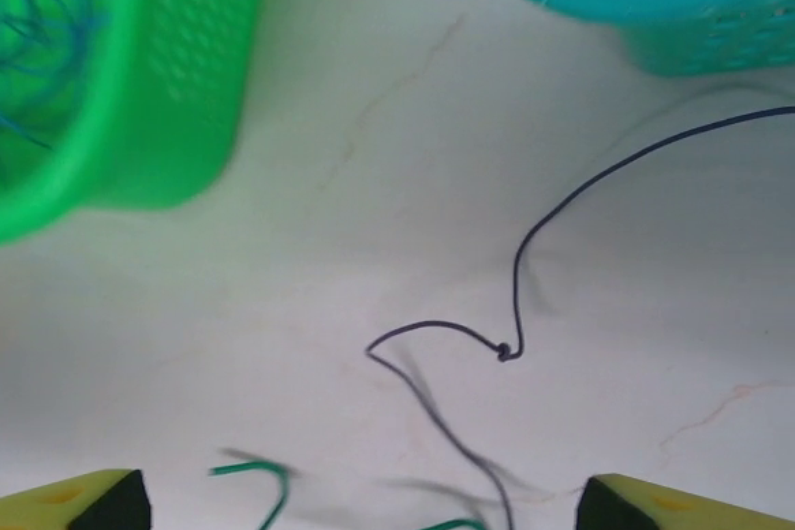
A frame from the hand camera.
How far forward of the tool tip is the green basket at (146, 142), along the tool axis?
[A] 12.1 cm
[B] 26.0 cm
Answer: [A]
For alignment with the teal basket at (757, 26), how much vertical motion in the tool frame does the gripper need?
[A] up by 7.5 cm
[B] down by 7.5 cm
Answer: [A]
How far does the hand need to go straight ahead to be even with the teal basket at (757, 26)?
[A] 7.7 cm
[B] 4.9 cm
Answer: [A]
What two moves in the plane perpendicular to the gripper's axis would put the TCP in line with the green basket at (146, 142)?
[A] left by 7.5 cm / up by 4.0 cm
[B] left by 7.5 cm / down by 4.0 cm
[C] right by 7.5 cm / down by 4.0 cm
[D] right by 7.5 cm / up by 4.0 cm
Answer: [A]
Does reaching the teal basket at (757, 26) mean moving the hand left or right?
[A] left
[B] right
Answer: [B]
